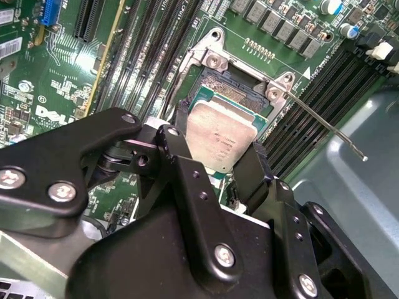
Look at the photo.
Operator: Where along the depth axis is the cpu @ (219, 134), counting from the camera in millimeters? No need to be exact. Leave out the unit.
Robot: 147
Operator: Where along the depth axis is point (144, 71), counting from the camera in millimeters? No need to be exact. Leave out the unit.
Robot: 154
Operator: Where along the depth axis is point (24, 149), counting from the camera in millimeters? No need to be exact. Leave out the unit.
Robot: 68
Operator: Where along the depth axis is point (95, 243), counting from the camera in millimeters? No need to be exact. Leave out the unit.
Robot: 62
